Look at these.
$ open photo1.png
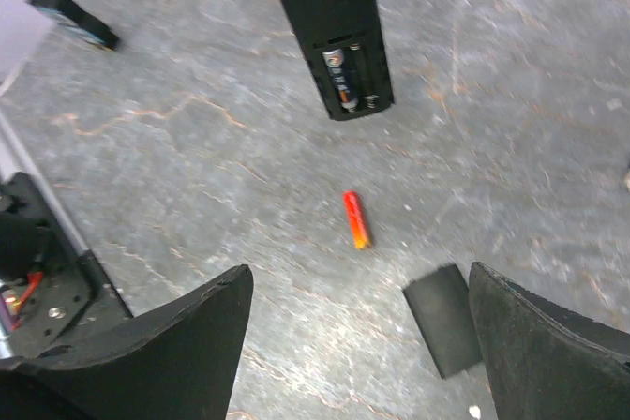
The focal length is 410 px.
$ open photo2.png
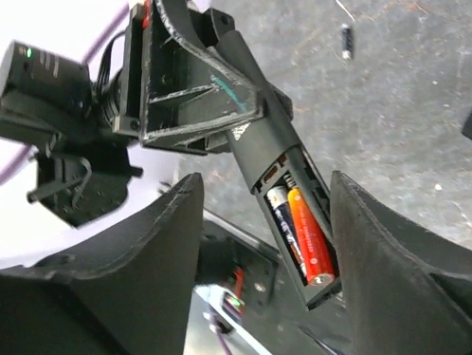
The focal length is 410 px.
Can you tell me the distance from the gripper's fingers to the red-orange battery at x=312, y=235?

approx. 0.036 metres

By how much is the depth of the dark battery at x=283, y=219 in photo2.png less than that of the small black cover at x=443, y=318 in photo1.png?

0.067 metres

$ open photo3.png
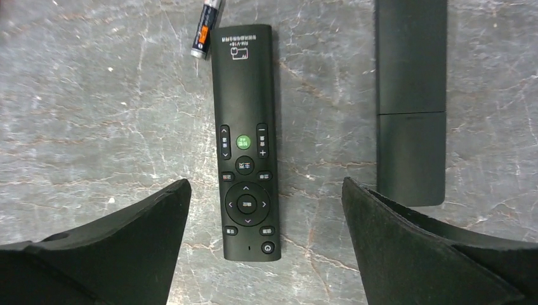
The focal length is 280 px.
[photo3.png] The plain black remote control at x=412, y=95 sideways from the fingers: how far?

right by 0.086 metres

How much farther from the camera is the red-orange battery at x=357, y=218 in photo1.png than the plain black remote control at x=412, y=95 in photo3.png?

0.129 metres

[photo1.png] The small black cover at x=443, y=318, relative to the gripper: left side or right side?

right

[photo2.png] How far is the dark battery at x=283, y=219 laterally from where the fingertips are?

right by 0.008 metres

